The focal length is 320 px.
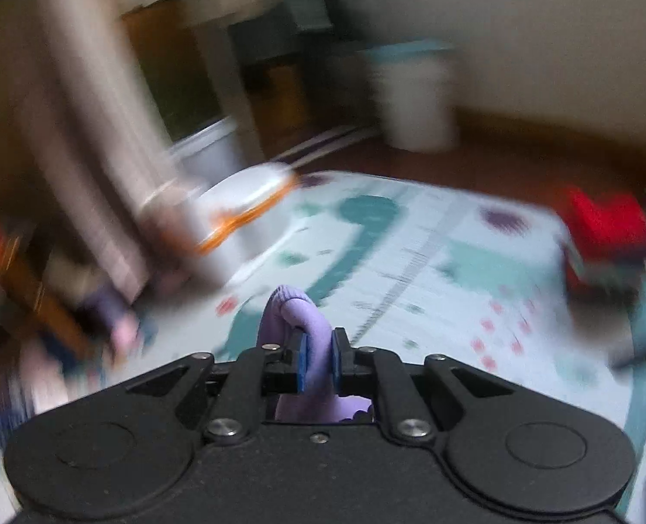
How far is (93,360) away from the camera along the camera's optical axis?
0.719 meters

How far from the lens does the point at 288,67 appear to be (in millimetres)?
1125

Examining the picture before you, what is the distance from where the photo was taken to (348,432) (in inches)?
2.38

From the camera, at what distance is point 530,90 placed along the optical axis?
966mm

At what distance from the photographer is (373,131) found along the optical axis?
1387mm

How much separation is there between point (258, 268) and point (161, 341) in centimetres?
33.5

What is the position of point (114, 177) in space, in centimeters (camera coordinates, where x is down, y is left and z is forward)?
(-21.6, 53.0, 67.2)

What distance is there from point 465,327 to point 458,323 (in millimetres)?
19

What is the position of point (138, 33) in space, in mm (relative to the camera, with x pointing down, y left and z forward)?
(-846, 679, 808)

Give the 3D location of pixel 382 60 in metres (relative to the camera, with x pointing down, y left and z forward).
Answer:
(-0.756, -0.224, 1.019)

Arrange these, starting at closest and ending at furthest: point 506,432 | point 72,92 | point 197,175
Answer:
point 506,432
point 72,92
point 197,175

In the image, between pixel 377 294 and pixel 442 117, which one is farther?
pixel 442 117

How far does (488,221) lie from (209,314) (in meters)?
0.768

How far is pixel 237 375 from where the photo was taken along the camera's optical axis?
0.083 meters

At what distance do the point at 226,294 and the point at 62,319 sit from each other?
481 millimetres

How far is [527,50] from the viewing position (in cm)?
85.8

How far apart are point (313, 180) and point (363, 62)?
562 mm

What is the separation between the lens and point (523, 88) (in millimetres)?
983

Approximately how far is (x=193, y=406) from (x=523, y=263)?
0.742m

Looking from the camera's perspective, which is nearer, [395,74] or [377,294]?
[377,294]

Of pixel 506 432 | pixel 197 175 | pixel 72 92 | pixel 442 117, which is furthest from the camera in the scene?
pixel 442 117

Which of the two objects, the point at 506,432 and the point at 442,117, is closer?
the point at 506,432

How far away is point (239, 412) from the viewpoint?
0.065m
